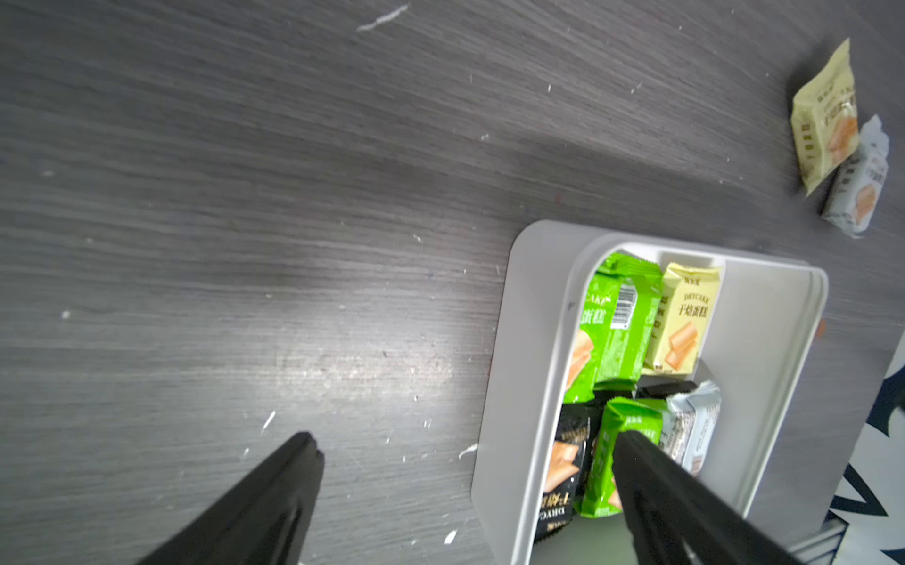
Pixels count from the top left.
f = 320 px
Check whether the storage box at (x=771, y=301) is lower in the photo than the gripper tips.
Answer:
No.
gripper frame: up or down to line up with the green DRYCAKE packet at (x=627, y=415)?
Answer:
Down.
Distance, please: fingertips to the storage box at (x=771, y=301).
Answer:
23.3 cm.
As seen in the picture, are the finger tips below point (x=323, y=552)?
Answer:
No.
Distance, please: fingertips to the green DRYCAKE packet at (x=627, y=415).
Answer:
14.4 cm.
